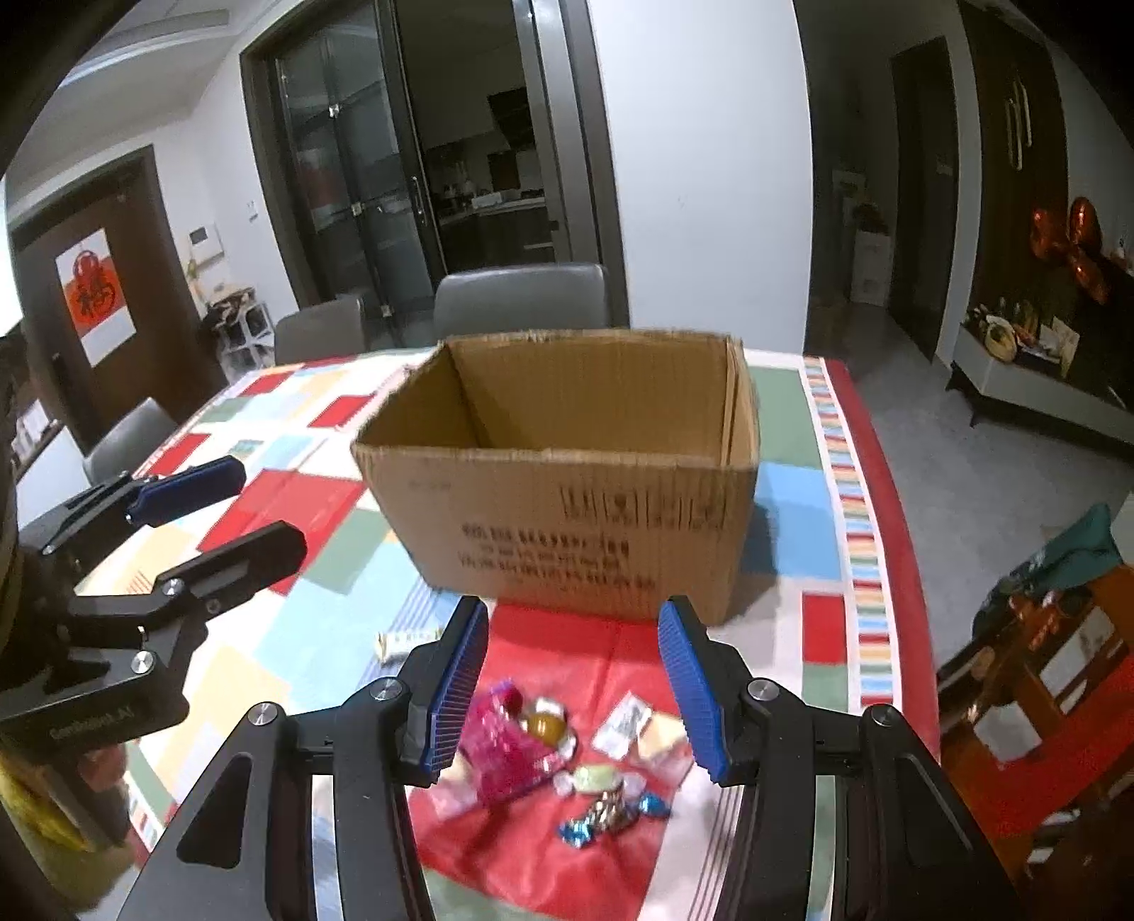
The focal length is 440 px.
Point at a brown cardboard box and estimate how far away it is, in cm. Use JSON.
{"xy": [576, 471], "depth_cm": 20.5}
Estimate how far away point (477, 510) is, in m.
0.245
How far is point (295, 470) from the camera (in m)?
0.518
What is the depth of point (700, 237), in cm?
112.4
